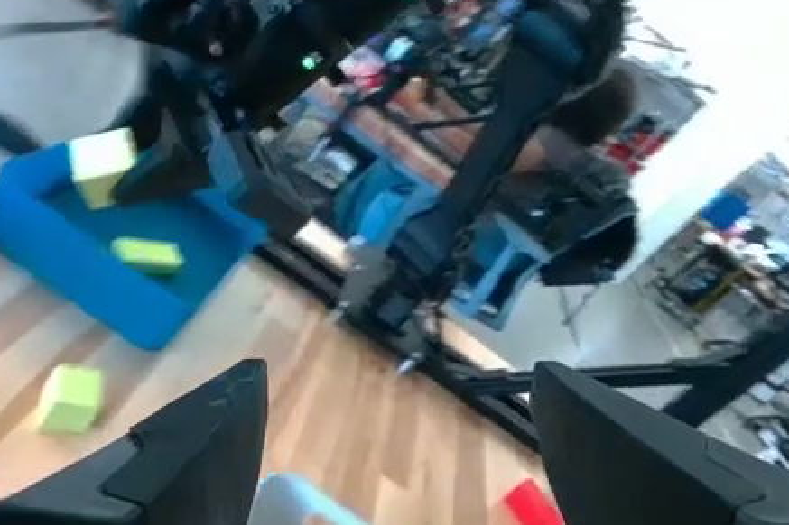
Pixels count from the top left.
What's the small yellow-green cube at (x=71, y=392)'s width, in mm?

39 mm

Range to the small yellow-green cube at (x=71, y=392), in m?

I'd estimate 0.384 m.

